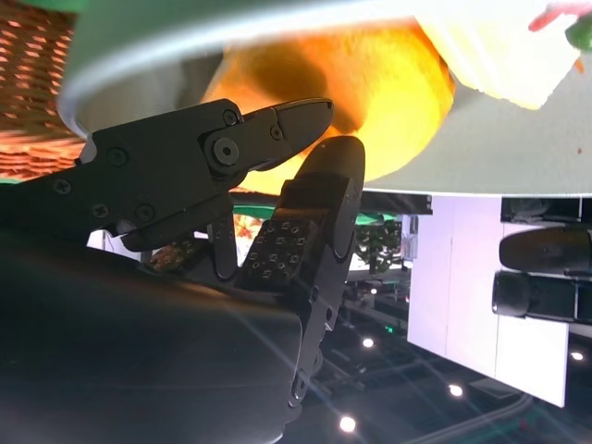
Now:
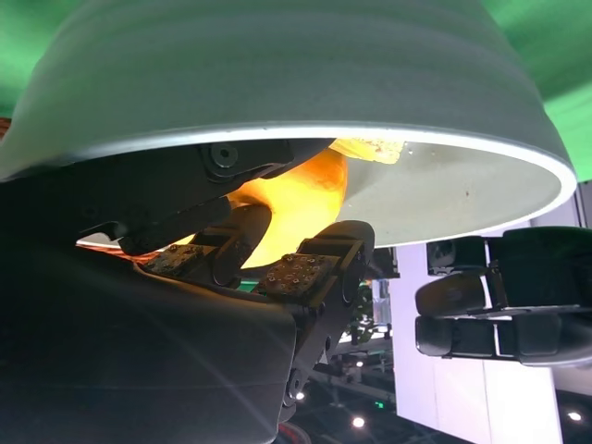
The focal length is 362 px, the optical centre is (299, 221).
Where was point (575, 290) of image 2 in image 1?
out of view
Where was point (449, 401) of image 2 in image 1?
[459, 334]
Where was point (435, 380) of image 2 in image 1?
[448, 314]
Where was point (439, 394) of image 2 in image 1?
[451, 326]
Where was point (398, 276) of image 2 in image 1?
[430, 212]
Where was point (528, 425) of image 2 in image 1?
[534, 362]
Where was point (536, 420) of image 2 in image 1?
[543, 358]
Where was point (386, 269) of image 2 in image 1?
[419, 205]
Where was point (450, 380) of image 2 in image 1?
[464, 315]
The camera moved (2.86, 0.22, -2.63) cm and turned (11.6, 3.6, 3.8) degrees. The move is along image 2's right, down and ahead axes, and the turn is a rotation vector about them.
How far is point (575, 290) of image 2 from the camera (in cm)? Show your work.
In image 1: out of view, so can't triangulate
Depth ≈ 19.8 cm
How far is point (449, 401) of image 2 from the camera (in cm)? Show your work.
In image 1: (459, 334)
Lens distortion: small
Corrected for the turn = (459, 334) rotated by (-11.6, -3.6, -3.8) degrees = (455, 405)
Shift in x = 455 − 449 = 6 px, too small to triangulate
Depth ≈ 230.8 cm
